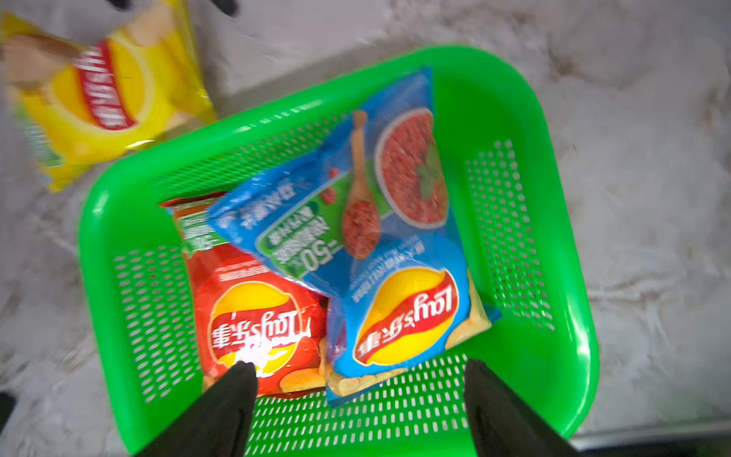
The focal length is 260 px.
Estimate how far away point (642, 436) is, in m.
0.242
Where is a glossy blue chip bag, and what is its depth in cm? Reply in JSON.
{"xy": [343, 218], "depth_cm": 14.8}
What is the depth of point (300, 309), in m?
0.222
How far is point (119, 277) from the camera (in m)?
0.231
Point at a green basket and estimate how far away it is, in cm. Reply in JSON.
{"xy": [491, 130], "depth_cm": 19.3}
